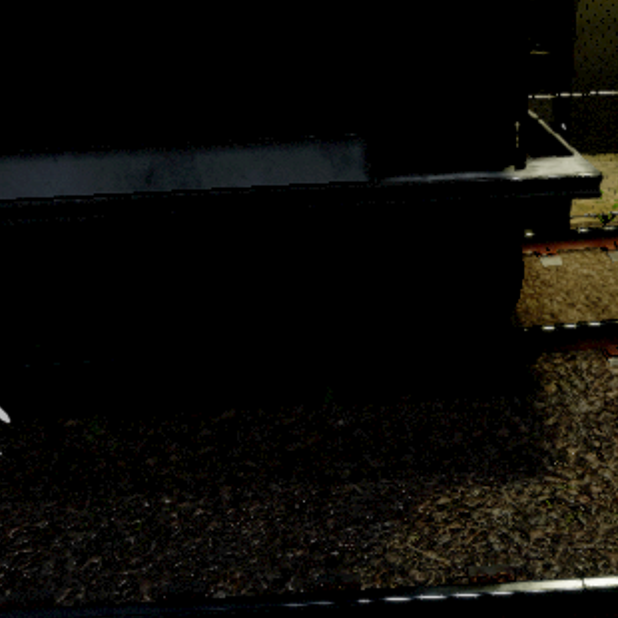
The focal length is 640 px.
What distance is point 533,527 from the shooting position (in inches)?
121

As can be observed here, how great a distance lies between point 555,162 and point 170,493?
10.1 ft

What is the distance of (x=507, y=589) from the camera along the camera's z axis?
2479 millimetres

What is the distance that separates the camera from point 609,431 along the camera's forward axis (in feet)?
12.2

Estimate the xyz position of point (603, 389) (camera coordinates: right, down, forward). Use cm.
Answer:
(202, 55, 404)

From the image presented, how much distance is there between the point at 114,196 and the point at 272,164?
921 mm

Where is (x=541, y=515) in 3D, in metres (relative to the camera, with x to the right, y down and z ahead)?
(1.24, 1.10, 3.15)

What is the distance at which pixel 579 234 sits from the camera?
6.25 meters

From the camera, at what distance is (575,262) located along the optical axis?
6.02 m

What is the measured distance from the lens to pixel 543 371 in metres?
4.28

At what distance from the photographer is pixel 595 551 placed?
9.23 ft

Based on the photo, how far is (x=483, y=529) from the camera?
312cm

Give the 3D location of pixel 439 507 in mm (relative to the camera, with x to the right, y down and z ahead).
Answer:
(728, 1095, 3366)

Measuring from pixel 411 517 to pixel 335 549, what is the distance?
0.45 meters

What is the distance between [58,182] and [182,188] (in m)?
0.71

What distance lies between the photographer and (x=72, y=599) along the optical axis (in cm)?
316
